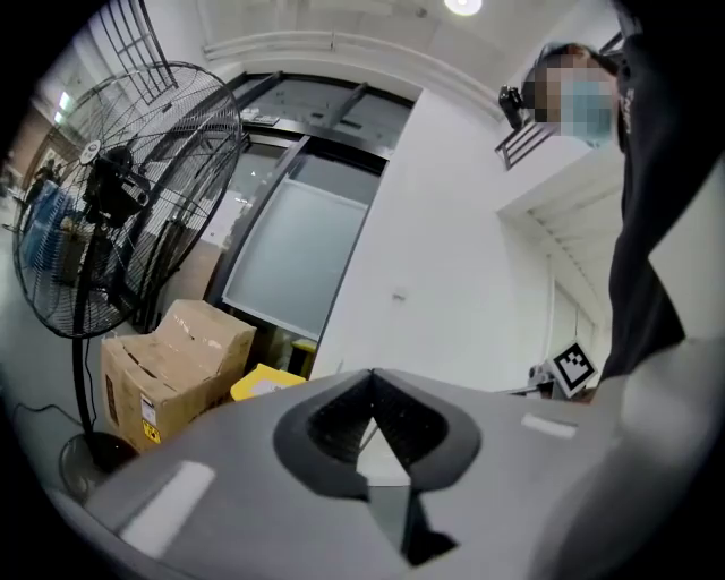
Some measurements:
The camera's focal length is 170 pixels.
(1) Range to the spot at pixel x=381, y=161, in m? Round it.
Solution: 1.52 metres
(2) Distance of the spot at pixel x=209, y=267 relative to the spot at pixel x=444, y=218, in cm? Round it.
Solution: 196 centimetres
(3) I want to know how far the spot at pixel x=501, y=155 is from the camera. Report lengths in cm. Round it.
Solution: 160 centimetres
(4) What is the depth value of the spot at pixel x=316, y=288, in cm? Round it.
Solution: 131 centimetres
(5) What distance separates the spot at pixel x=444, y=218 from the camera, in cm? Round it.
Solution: 123 centimetres
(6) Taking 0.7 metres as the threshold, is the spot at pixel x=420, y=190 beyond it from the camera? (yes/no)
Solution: yes
